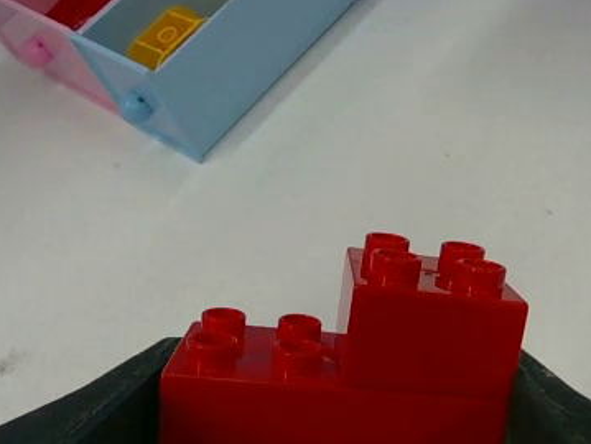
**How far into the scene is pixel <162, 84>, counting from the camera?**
It's about 366 mm away.

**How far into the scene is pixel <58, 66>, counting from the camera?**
It's about 464 mm away.

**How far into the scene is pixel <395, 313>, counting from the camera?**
It's about 108 mm away.

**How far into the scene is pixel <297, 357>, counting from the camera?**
It's about 115 mm away.

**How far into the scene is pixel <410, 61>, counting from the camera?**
It's about 415 mm away.

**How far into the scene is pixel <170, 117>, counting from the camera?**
It's about 384 mm away.

